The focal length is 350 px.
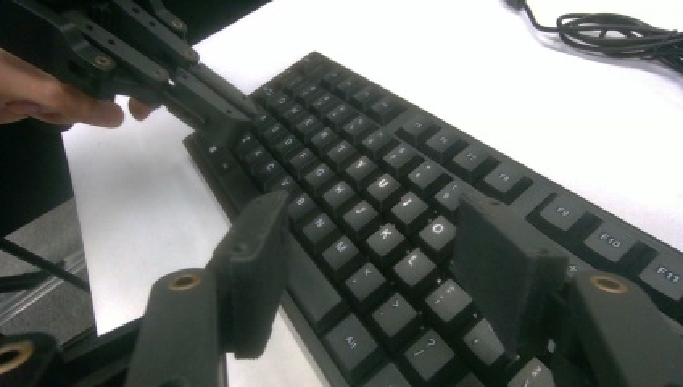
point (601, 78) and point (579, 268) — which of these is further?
point (601, 78)

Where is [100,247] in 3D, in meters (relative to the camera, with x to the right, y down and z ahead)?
(-0.163, 0.037, 0.236)

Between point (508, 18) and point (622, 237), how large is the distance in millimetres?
217

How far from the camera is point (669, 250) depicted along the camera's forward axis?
0.408ft

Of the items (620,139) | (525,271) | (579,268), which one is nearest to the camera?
(525,271)

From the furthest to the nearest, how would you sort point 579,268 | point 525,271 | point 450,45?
point 450,45 > point 579,268 > point 525,271

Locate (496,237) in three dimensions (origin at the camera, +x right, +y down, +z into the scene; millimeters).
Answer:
(35, 10, 79)

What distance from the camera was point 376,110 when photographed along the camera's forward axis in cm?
21.3

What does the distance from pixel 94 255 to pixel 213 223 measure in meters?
0.088

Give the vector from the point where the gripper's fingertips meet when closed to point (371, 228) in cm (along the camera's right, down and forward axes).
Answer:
(0.6, 1.0, 5.4)

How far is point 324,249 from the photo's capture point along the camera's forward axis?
0.555 ft

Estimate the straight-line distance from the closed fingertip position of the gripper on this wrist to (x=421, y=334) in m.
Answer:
0.055

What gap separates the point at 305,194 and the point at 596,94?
18.2cm

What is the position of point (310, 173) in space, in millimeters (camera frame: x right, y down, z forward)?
(-17, -11, 197)

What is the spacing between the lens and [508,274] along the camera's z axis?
7.5cm

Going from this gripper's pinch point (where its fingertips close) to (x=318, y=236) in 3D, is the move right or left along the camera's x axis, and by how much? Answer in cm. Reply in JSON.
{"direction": "left", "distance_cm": 2.0}

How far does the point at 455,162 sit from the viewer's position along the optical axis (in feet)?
0.566

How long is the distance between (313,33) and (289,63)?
0.052 m

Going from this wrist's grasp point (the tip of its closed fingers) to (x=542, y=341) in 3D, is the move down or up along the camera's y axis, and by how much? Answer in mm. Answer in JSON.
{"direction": "down", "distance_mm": 24}

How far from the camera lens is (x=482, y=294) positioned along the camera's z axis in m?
0.086

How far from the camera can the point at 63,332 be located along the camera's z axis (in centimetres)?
100.4

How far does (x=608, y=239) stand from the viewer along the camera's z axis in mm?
131

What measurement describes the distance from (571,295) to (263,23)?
41.6 centimetres

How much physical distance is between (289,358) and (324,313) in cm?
3.2

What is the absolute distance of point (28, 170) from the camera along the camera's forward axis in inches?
41.22

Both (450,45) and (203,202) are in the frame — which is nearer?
(203,202)
